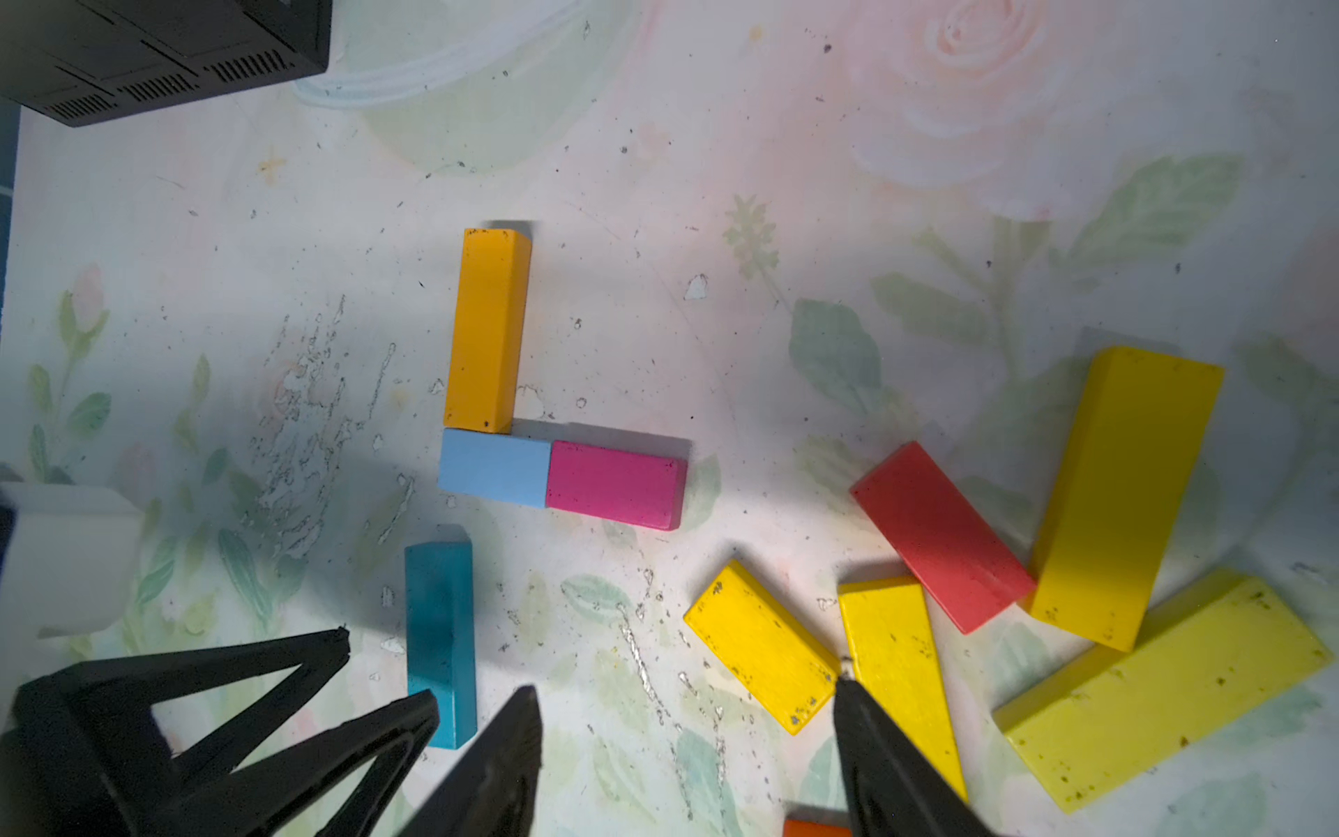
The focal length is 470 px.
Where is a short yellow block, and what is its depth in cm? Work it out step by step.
Location: (764, 646)
Edges: (736, 676), (793, 617)
Apparent size = √((793 - 736)² + (676 - 617)²) = 82 px
Real size ≈ 3.2 cm
Distance from the camera = focal length · real size / apparent size = 470 · 3.2 / 82 = 18.3 cm
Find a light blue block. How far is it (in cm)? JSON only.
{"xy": [495, 466], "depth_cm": 22.2}
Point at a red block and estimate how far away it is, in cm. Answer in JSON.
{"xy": [964, 565], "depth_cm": 16.6}
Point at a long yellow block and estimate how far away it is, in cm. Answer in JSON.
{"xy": [1224, 649], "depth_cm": 14.6}
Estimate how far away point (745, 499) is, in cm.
20.3
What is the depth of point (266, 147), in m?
0.30
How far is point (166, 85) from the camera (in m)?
0.30
